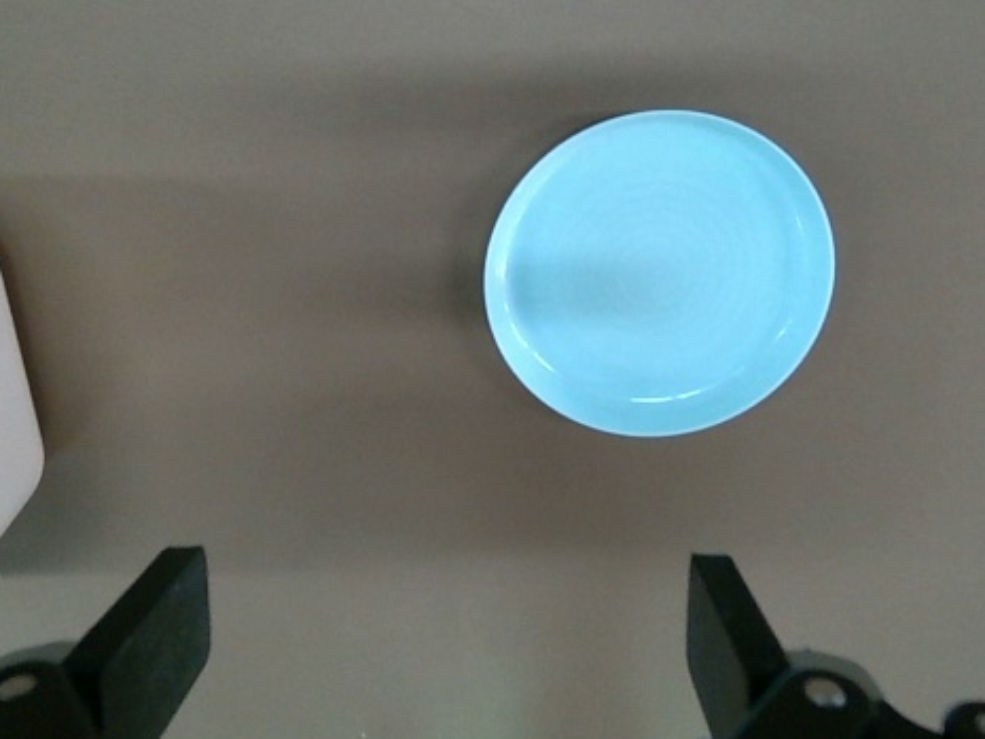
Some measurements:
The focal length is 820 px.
| fingertips → the plate at (661, 250) | 30.0 cm. |
